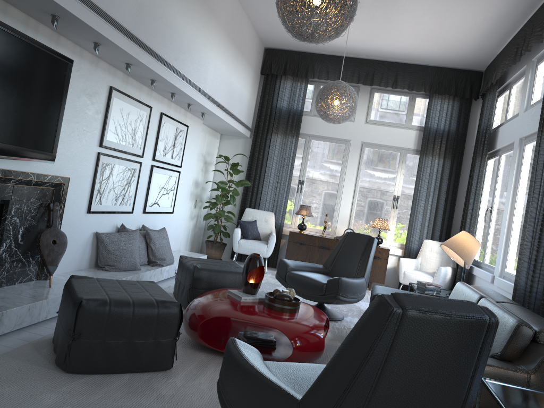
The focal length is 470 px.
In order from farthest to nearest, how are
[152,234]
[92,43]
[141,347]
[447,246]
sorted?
[152,234], [447,246], [92,43], [141,347]

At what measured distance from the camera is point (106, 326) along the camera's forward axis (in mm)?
2355

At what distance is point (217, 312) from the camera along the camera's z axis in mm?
2902

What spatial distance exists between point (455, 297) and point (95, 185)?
302 cm

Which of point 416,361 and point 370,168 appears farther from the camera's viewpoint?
point 370,168

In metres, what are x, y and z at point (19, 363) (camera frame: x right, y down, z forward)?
(-1.25, 0.88, 2.33)

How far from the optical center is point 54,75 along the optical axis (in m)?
3.09

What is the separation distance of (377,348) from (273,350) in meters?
2.04

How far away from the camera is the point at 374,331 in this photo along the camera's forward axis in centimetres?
124

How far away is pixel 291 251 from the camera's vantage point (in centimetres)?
663

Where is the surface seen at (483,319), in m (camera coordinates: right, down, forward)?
(0.58, 0.37, 1.29)

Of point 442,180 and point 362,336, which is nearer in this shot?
point 362,336

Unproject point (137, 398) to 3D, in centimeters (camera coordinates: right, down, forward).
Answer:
(-62, 99, 218)

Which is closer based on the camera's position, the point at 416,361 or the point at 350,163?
the point at 416,361

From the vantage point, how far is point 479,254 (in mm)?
5978

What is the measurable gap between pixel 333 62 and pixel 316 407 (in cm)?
623

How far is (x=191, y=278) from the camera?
3834 millimetres

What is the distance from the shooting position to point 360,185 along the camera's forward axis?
7021 millimetres

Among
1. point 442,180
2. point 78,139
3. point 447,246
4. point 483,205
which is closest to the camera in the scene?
point 78,139

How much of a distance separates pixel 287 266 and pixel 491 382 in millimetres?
2681

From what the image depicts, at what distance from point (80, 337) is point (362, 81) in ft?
18.3

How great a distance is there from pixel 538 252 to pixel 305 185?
388 cm

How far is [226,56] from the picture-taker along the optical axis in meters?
5.58
